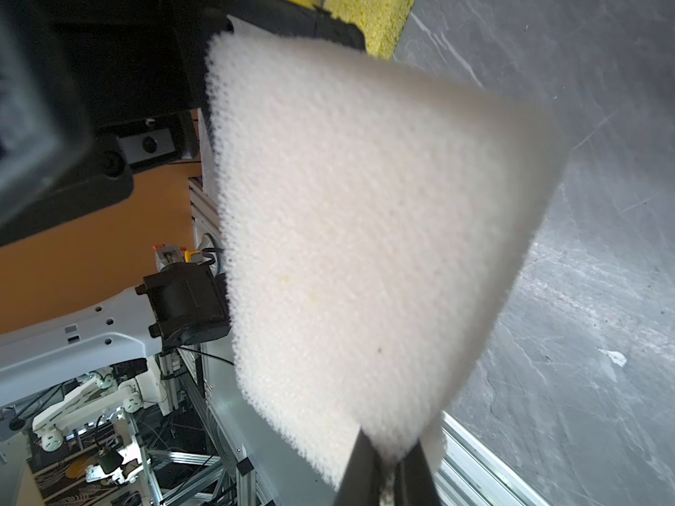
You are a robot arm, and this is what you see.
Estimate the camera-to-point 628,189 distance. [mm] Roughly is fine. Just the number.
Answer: 158
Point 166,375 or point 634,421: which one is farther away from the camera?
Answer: point 166,375
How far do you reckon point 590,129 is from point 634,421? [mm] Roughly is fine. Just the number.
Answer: 154
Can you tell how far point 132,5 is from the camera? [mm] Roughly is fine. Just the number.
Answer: 120
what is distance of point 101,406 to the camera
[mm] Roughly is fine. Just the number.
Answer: 1252
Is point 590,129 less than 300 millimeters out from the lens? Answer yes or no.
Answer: yes
